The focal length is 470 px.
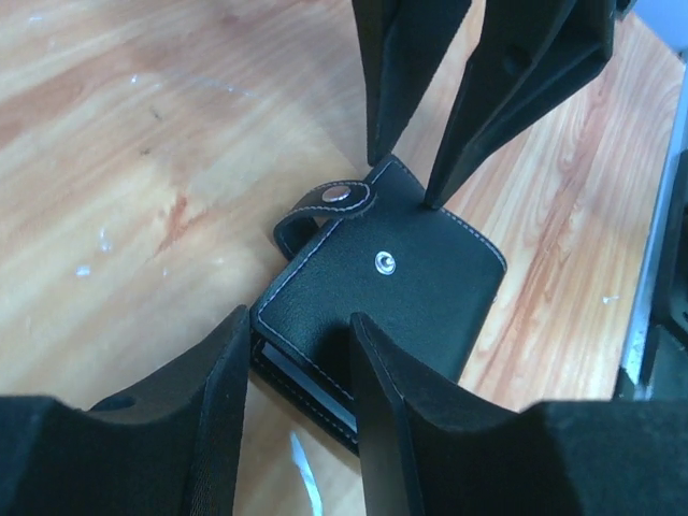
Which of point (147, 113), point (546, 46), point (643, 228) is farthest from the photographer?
point (643, 228)

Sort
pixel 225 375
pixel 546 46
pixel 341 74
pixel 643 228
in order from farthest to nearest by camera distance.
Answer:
pixel 643 228, pixel 341 74, pixel 546 46, pixel 225 375

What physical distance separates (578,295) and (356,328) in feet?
0.572

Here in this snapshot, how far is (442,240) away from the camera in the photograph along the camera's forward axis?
0.191m

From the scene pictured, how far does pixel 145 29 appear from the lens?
0.617 ft

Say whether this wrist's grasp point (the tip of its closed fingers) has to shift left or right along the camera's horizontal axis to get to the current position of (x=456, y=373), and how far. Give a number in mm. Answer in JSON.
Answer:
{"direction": "right", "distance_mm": 53}

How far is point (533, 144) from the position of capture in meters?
0.295

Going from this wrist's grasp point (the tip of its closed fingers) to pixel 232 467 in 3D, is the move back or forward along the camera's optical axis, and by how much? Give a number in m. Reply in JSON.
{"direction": "back", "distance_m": 0.044}

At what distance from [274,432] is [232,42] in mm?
169

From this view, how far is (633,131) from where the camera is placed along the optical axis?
0.373m

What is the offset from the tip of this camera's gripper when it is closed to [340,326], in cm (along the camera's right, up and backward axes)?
(1.1, -0.2, -0.4)

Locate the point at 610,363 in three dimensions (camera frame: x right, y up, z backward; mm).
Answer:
(136, -55, -248)

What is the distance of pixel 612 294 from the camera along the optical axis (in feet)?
0.898

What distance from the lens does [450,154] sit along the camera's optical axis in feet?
0.559

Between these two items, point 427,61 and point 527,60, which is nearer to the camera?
point 527,60

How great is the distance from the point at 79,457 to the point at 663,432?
47mm

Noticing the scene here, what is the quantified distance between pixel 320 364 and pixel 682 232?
0.296 metres

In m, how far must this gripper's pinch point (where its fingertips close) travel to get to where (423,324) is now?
0.046

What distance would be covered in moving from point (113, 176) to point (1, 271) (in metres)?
0.047

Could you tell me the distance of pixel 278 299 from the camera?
0.146 meters

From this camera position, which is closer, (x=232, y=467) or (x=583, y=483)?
(x=583, y=483)

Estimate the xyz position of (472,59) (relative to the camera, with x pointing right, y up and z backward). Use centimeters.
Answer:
(3.8, 5.9, -14.2)

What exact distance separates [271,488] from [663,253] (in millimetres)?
297

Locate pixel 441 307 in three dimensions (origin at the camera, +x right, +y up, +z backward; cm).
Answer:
(3.6, -1.9, -17.7)

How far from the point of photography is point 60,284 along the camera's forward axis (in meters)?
0.135

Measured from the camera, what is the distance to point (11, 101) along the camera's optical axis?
14.9 cm

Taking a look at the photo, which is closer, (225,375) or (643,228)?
(225,375)
